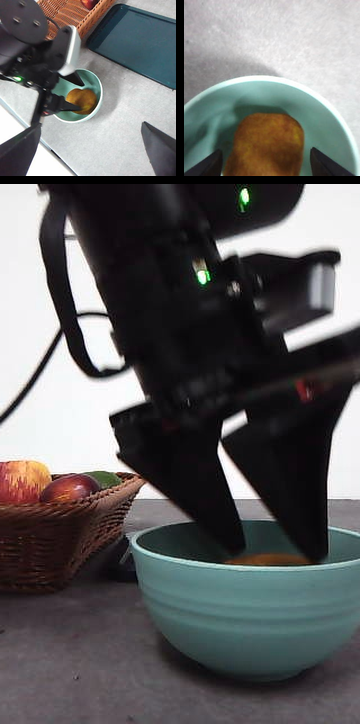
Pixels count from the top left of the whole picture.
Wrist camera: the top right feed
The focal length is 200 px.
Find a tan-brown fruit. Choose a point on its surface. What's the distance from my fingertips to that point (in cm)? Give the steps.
Where the fingertips would meet: pixel (268, 154), depth ≈ 12.3 cm
Tan-brown fruit: pixel (264, 160), depth ≈ 12.5 cm
Ahead = object depth - fingertip depth = 12.5 - 12.3 = 0.2 cm
Right of the fingertips ≈ -0.3 cm
Down from the fingertips ≈ 0.4 cm
Distance = √(ahead² + right² + down²) = √(0.2² + (-0.3)² + 0.4²) = 0.5 cm
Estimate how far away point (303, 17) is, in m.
0.18
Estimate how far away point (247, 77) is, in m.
0.12
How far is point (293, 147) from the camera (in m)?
0.13
